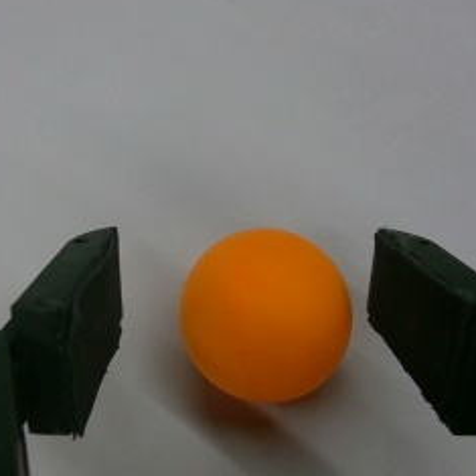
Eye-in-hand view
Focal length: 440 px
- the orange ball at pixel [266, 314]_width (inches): 1.5
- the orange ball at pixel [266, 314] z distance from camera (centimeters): 8.7
